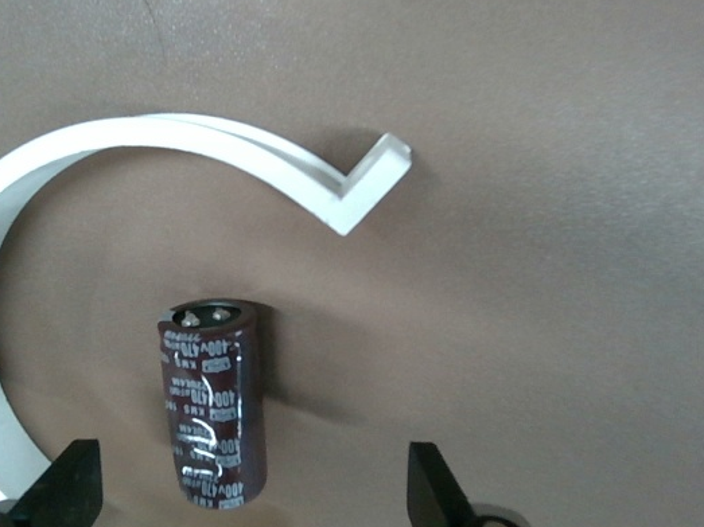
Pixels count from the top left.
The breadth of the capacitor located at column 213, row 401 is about 29 mm.
